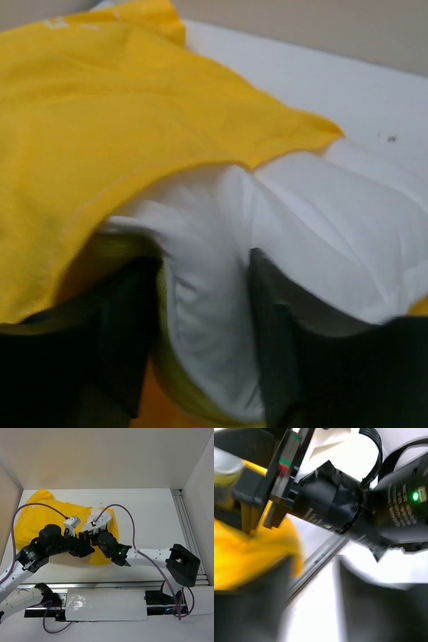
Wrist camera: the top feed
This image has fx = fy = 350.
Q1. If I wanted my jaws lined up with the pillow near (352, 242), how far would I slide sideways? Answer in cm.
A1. right by 7.7

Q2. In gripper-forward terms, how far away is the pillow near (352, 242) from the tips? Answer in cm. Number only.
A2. 2.6

